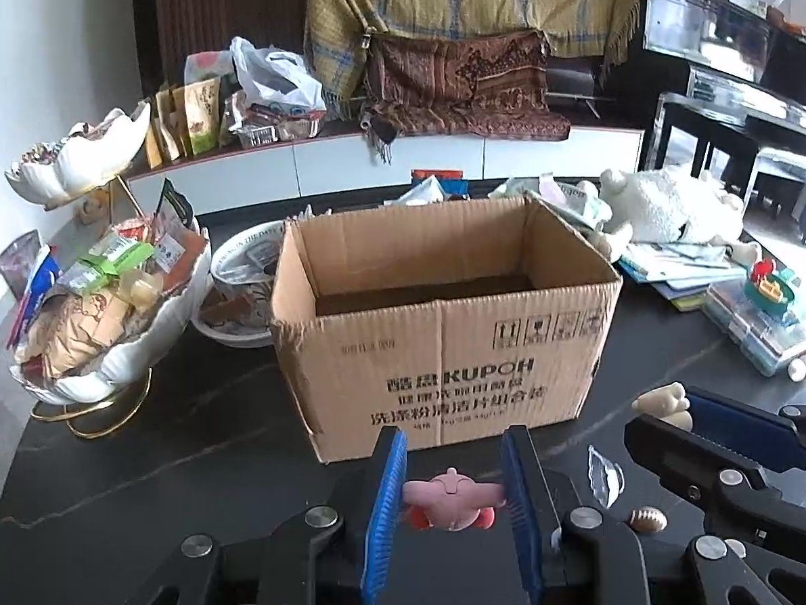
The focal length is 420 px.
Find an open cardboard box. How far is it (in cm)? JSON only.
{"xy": [445, 328], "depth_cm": 25.8}
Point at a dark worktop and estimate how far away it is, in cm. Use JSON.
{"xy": [147, 470], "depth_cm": 30.6}
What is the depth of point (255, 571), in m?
0.066
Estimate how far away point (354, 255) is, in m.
0.360
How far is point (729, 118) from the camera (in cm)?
150.5
